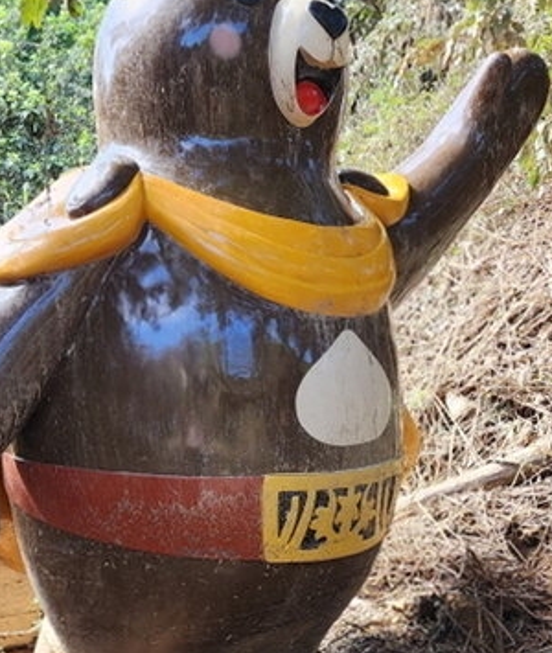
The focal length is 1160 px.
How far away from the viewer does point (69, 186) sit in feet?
6.60

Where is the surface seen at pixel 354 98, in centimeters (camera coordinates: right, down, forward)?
(43, -125, 656)

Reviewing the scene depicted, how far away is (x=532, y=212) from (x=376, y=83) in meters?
1.85

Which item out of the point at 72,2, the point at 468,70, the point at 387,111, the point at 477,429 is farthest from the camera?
the point at 387,111

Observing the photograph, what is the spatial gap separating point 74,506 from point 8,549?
373 millimetres

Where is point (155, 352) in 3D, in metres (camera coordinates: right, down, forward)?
(-0.20, 0.04, 1.91)

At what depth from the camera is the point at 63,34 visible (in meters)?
11.1

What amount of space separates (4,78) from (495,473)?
27.3 feet

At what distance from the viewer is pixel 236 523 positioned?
1903 millimetres

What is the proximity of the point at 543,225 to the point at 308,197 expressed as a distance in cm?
269

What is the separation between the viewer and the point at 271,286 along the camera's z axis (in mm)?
1958

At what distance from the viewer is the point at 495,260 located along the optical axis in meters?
4.68

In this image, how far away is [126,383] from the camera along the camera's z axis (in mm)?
1914

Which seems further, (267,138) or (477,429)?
(477,429)

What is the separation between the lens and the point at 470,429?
3.95 m

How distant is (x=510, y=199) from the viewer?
499cm

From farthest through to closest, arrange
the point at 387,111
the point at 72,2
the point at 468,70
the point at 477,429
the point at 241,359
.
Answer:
1. the point at 387,111
2. the point at 468,70
3. the point at 477,429
4. the point at 72,2
5. the point at 241,359

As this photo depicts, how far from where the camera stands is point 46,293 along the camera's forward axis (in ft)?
6.20

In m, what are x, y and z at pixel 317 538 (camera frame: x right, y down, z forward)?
(0.07, 0.36, 1.97)

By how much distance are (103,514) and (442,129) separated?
3.78ft

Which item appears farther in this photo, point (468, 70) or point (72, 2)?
point (468, 70)

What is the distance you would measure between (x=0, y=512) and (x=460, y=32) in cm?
269

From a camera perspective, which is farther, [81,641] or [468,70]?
[468,70]
